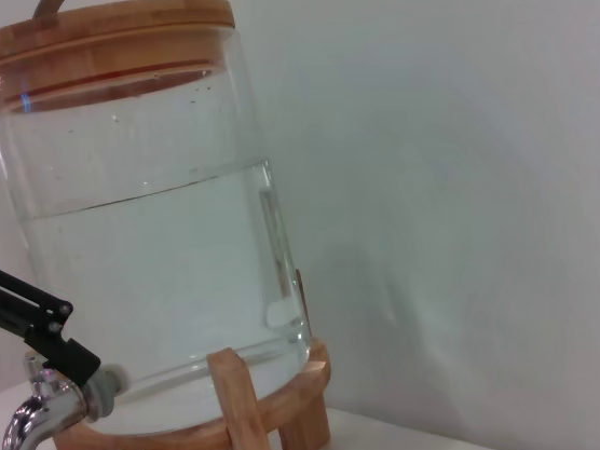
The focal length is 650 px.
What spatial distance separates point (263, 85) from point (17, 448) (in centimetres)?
31.5

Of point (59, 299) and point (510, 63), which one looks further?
point (510, 63)

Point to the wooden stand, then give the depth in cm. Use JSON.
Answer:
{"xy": [240, 417], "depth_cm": 32.7}

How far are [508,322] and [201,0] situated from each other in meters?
0.272

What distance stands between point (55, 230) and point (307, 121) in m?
0.219

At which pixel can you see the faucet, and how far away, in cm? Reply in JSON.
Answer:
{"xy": [43, 411], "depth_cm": 34.4}

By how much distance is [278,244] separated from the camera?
387 mm

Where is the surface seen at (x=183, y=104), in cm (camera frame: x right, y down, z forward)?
(-6.1, -6.3, 34.6)

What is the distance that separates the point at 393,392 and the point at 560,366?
0.149m

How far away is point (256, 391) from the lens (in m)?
0.358

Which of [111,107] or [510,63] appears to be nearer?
[111,107]

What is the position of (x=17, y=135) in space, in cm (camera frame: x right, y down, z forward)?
(-14.5, -4.6, 34.5)

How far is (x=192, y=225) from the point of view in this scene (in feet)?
1.139

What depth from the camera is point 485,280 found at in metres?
0.429

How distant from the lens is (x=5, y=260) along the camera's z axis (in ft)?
3.402

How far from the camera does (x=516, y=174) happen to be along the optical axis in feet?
1.287

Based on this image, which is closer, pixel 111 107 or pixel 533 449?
pixel 111 107

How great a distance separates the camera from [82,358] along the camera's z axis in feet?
1.110

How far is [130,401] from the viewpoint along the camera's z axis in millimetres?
366
